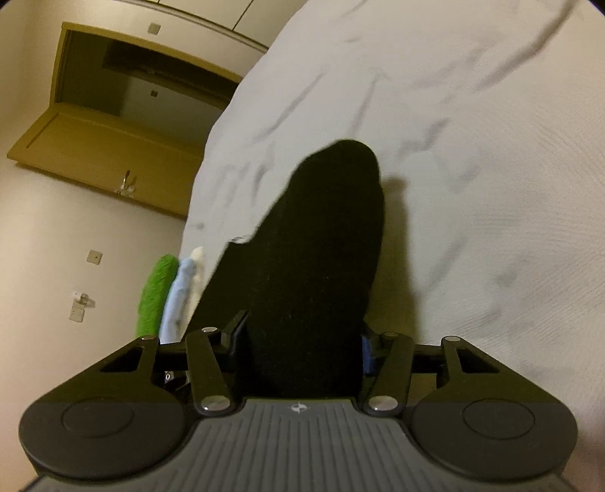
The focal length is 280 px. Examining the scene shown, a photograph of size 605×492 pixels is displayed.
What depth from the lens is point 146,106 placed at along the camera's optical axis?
2.387m

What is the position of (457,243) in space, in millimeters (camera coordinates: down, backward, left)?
(-8, -131, -81)

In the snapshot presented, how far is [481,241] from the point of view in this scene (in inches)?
4.59

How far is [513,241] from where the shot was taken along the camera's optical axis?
0.326 feet

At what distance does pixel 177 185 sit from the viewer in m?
1.777

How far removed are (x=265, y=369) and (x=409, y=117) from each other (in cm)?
21.4

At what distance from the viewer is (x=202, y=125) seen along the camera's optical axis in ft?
8.838

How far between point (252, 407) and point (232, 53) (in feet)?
6.617

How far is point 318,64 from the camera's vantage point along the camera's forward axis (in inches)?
15.45

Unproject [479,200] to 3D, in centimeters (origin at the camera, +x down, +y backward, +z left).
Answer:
(-3.1, -12.5, -9.2)

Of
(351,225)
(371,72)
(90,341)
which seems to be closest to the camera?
(351,225)

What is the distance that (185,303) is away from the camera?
1.899ft

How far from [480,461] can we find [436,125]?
0.203 metres

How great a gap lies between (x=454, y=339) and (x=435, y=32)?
0.902 feet

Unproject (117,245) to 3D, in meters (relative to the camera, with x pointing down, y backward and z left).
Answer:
(-0.085, -1.452, 1.114)

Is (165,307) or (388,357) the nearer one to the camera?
(388,357)

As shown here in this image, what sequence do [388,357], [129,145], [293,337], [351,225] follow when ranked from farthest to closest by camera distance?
[129,145], [351,225], [293,337], [388,357]

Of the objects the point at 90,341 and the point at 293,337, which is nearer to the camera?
the point at 293,337

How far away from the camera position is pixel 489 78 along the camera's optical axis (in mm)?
133

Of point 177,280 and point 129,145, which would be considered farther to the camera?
point 129,145

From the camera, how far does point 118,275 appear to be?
54.77 inches

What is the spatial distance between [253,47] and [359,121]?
1742 millimetres

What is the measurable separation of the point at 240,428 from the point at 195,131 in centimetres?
325.2
